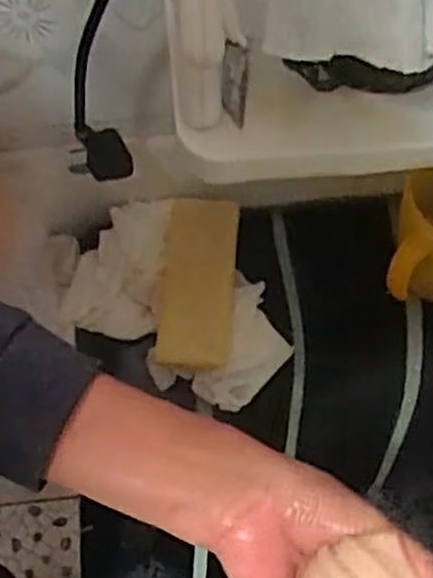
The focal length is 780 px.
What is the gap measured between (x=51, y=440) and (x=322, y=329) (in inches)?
10.63

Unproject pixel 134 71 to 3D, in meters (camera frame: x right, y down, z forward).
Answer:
(-0.049, -0.129, 0.482)

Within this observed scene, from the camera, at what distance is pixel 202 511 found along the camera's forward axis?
0.389 m

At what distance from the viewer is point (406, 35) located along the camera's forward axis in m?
0.304

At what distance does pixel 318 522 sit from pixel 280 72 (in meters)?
0.218

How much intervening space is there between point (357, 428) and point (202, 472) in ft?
0.760

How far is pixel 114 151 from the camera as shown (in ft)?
1.623

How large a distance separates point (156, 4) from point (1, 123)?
0.137 meters

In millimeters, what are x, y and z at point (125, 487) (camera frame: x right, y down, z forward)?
(-46, 101, 389)

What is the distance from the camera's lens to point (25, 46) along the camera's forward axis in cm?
45.8

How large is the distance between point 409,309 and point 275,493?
0.222m

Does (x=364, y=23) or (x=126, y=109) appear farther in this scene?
(x=126, y=109)

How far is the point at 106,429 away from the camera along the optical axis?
389 millimetres

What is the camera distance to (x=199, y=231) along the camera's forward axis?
0.564 m

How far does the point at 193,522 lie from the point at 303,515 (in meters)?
0.057

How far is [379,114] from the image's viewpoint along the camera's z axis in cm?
35.9

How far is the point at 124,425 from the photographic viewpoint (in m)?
0.391

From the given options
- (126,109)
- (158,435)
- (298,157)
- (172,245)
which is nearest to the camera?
(298,157)

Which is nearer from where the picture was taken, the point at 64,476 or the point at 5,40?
the point at 64,476

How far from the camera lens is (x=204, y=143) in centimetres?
35.9

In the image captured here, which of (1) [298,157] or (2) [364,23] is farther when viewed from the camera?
(1) [298,157]

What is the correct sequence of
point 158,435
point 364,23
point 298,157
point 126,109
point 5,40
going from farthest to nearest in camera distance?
point 126,109 > point 5,40 > point 158,435 > point 298,157 > point 364,23

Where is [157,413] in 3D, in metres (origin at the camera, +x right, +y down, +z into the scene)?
(-0.031, 0.065, 0.399)
